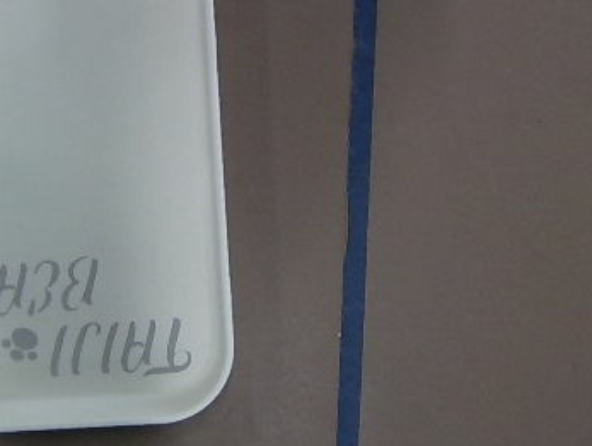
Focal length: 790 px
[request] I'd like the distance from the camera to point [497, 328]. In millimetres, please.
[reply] ~369 millimetres
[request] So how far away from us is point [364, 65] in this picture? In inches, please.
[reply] ~13.6 inches
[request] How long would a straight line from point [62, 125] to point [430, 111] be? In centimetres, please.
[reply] ~16.2 centimetres
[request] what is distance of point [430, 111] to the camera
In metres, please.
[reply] ~0.351 metres
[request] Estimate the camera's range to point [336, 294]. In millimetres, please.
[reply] ~360 millimetres
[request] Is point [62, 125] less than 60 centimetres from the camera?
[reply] Yes
